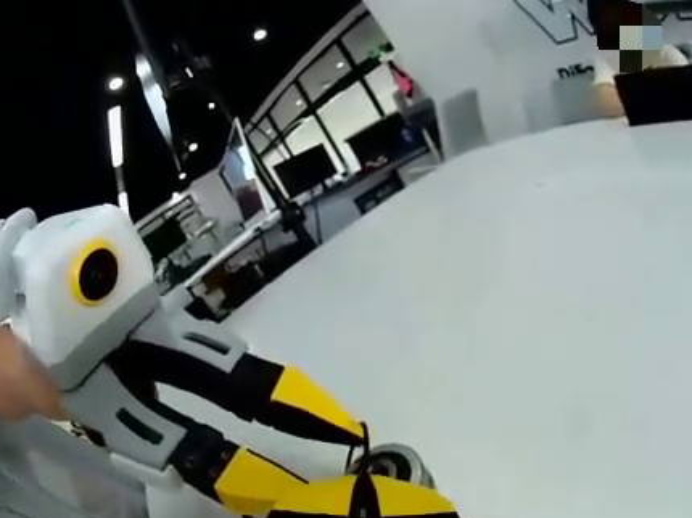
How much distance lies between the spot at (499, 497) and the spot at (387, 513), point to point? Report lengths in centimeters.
7 centimeters
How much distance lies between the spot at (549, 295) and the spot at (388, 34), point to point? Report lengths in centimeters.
281 centimeters
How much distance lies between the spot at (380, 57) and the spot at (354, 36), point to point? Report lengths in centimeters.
39 centimeters
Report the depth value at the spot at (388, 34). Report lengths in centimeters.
231 centimeters
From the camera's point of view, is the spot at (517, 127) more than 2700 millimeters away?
no
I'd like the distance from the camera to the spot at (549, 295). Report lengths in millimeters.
211 millimeters
